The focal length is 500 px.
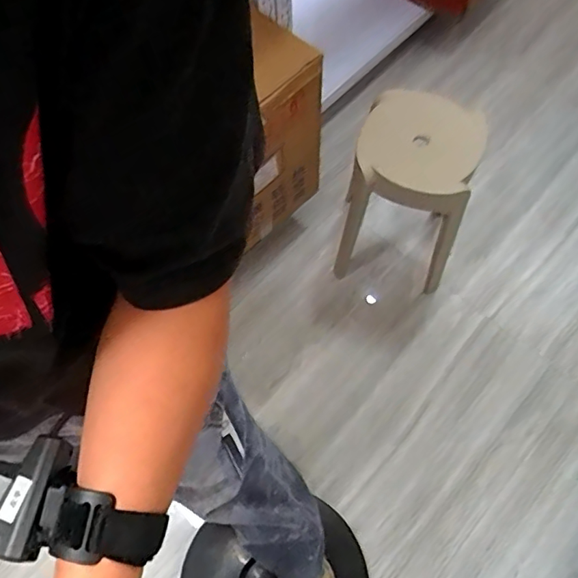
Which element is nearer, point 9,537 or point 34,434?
point 9,537

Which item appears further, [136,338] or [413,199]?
[413,199]

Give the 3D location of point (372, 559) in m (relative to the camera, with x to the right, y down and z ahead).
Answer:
(0.188, 0.613, 1.143)

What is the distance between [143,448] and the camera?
11.42 inches

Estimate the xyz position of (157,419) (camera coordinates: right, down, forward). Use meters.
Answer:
(-0.076, 0.075, 0.292)

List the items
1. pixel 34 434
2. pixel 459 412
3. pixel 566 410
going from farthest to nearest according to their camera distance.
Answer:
pixel 566 410 → pixel 459 412 → pixel 34 434

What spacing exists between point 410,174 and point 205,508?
2.631 ft

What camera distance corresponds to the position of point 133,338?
0.30m

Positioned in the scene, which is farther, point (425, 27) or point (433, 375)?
point (425, 27)

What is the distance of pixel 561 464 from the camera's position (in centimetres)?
129.4

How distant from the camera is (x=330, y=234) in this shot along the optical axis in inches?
57.19

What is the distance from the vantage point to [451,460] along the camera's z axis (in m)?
1.18

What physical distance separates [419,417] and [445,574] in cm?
35.1

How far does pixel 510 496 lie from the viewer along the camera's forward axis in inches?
48.91

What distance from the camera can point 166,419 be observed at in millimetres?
293

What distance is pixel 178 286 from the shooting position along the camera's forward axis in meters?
0.30

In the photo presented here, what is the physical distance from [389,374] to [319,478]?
303 mm

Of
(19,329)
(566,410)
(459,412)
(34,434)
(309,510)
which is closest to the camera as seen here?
(19,329)

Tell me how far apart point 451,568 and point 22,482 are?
1.14 meters

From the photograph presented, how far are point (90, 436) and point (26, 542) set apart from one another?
0.215ft

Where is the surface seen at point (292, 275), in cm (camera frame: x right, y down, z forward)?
(0.9, -3.8, 142.7)

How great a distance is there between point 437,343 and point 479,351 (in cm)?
9.8

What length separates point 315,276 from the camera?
142.3 centimetres
